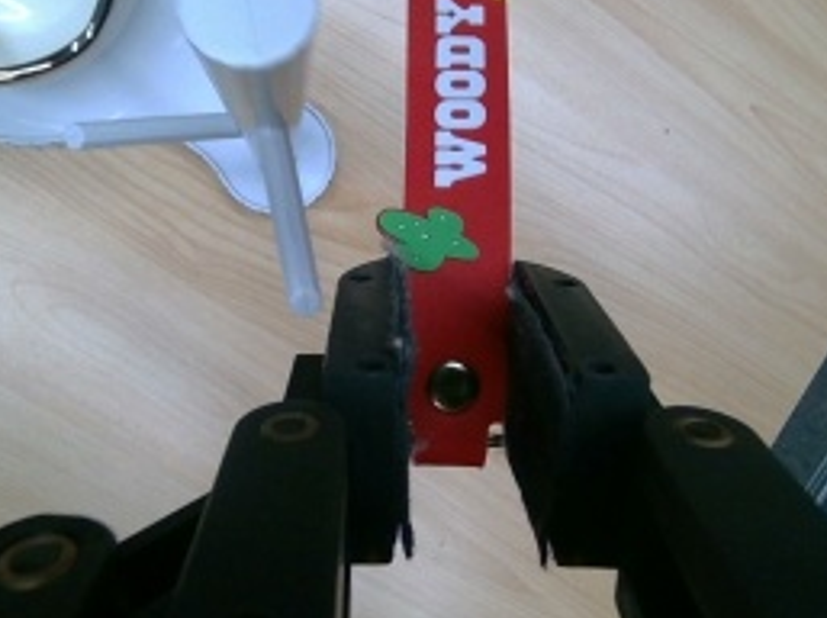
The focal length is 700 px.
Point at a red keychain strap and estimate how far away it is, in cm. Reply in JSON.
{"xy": [448, 233], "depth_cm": 9.8}
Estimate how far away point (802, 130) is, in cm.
39.4
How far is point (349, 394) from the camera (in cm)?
7.6
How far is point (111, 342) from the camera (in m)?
0.350
